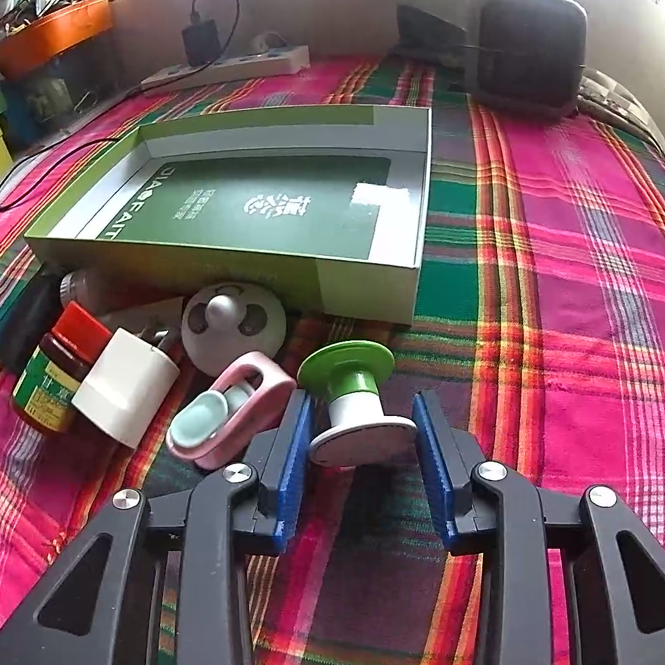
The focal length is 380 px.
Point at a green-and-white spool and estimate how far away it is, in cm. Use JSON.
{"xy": [356, 404], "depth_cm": 10.8}
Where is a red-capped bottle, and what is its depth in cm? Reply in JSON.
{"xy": [58, 368], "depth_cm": 11.4}
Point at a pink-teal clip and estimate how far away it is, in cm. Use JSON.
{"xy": [228, 410], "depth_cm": 11.5}
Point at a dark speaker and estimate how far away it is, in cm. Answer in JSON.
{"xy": [527, 51], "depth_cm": 26.2}
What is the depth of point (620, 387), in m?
0.132
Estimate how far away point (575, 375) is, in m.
0.138
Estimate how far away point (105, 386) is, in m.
0.120
